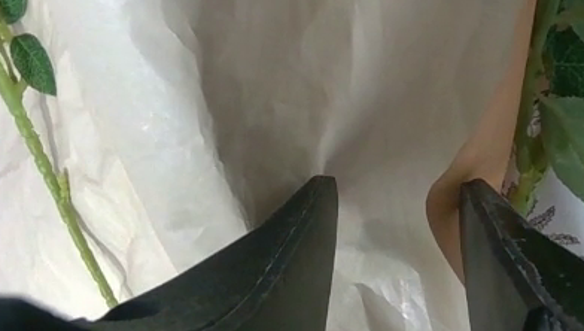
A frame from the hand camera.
The spot at pixel (131,291) — depth in mm? Just the number.
Answer:
328
What distance separates the spot at pixel (566,88) from the camera in mm? Just the number.
Answer:
129
Tell me which of the spot at pixel (537,52) and the spot at pixel (401,213) is more distant from the lens.
Answer:
spot at pixel (401,213)
Tell me the distance from the camera to the spot at pixel (248,136). [mm] Just the number.
Answer:
147
How much distance separates the camera from the spot at pixel (462,12) in mm? Just the number.
Answer:
130
Not the pixel distance, the real one: how far is the spot at pixel (248,136) from the spot at pixel (401,213) in mm? Just the number.
Answer:
42
How far into the scene is the spot at pixel (513,78), counting from the camera in mm? Just the number.
Answer:
131
